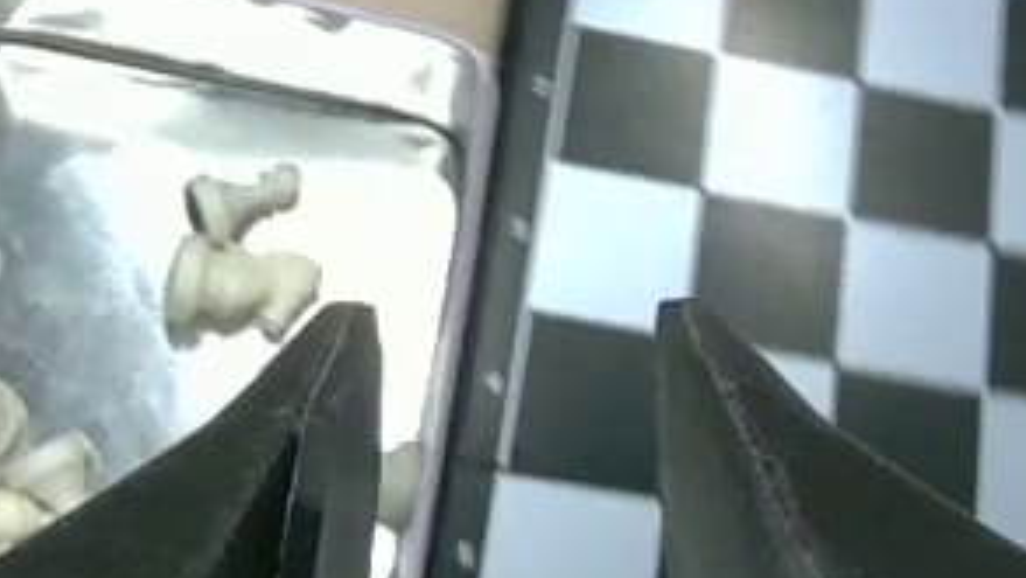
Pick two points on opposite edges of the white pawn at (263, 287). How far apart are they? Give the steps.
Real span ≈ 3.0 cm
Edges: (166, 287), (316, 287)
Apparent span = 316 - 166 = 150 px
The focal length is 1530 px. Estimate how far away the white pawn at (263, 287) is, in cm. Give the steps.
Distance = focal length · real span / apparent span = 1530 · 3.0 / 150 = 30.6 cm
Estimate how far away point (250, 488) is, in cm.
9.4
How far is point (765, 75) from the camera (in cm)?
32.7
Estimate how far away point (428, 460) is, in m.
0.29
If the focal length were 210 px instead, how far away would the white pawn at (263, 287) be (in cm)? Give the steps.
Distance = focal length · real span / apparent span = 210 · 3.0 / 150 = 4.2 cm
